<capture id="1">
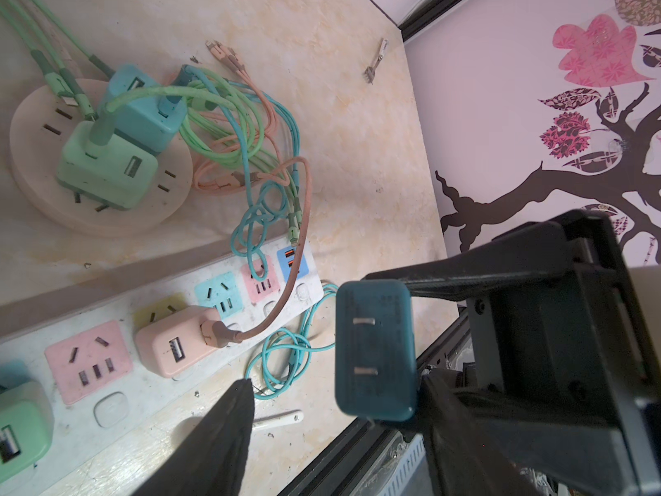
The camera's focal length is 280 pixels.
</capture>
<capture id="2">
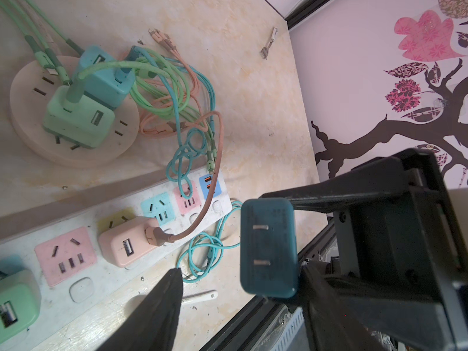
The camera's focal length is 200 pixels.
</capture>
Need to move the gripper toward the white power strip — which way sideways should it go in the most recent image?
left
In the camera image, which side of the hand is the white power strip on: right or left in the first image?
left
